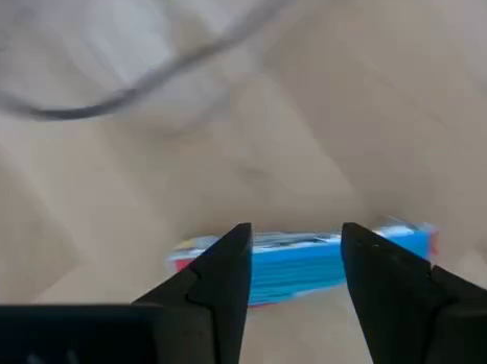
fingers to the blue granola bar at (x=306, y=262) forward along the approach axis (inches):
1.8
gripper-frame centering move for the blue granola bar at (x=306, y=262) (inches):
0.4 right, 1.6 down
